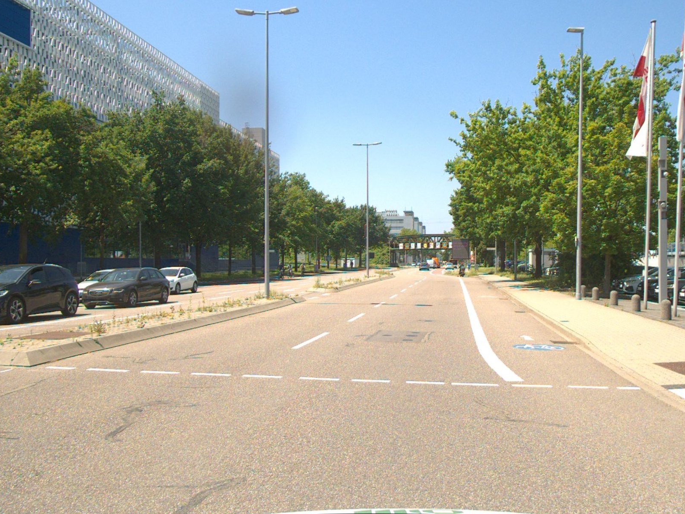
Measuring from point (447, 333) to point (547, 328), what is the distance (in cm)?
307

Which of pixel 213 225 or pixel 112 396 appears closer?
pixel 112 396

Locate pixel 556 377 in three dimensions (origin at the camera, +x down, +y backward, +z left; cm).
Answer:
(155, -926, -289)

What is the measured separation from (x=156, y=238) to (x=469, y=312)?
151 feet

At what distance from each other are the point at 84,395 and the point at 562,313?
51.3 feet

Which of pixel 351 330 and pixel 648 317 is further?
pixel 648 317

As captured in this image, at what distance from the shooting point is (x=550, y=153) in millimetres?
35635

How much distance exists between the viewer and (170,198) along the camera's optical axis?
5941cm

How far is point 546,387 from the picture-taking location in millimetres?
8557

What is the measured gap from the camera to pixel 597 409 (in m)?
7.30

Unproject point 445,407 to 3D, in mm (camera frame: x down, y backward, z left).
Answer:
(1539, -7376, -1098)

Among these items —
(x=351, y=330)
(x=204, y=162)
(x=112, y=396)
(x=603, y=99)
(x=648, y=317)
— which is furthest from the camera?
(x=204, y=162)

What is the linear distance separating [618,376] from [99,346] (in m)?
8.09

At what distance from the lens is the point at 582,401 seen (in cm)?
762

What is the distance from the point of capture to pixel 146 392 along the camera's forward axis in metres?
8.05

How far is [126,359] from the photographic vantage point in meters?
10.7

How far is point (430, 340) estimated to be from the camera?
46.0ft

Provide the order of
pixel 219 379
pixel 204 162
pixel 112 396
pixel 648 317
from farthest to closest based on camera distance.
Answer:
pixel 204 162 → pixel 648 317 → pixel 219 379 → pixel 112 396

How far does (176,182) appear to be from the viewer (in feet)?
198

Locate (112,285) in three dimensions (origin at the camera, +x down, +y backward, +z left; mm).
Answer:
(975, -25404, 8295)

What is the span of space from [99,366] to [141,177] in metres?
46.1

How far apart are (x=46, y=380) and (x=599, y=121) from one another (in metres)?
32.1
